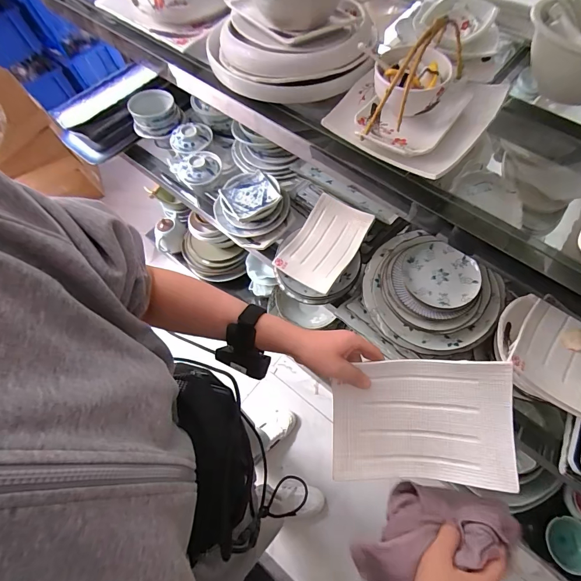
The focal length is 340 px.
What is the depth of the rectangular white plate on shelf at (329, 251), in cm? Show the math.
Edge pixels: (351, 206), (297, 282)
True size ≈ 20.9 cm
Size in the image = √((351 - 297)² + (282 - 206)²) = 93 px
Depth = focal length · true size / size in the image = 340 · 20.9 / 93 = 76.4 cm
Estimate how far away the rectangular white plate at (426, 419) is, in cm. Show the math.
Edge pixels: (332, 426), (513, 427)
True size ≈ 22.5 cm
Size in the image = √((513 - 332)² + (427 - 426)²) = 181 px
Depth = focal length · true size / size in the image = 340 · 22.5 / 181 = 42.3 cm
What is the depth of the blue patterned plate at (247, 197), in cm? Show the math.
Edge pixels: (219, 195), (282, 195)
True size ≈ 16.2 cm
Size in the image = 282 - 219 = 63 px
Depth = focal length · true size / size in the image = 340 · 16.2 / 63 = 87.4 cm
